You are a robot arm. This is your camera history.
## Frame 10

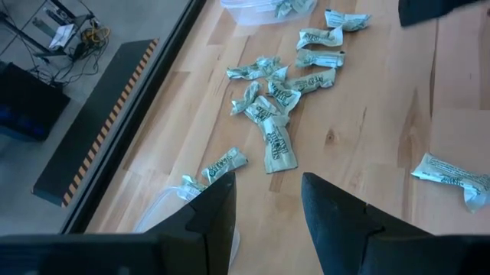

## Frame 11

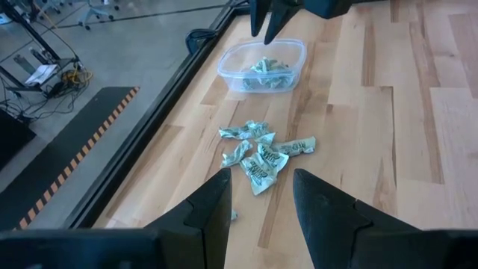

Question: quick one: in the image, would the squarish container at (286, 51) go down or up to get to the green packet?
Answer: Down

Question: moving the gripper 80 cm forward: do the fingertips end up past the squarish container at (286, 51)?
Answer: Yes

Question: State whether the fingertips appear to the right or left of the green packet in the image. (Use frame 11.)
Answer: Left

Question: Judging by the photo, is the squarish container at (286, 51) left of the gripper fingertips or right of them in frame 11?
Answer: Right

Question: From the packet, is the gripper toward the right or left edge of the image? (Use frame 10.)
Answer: Right

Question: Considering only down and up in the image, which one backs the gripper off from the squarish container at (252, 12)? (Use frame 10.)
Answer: Down

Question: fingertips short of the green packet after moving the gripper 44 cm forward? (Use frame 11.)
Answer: No

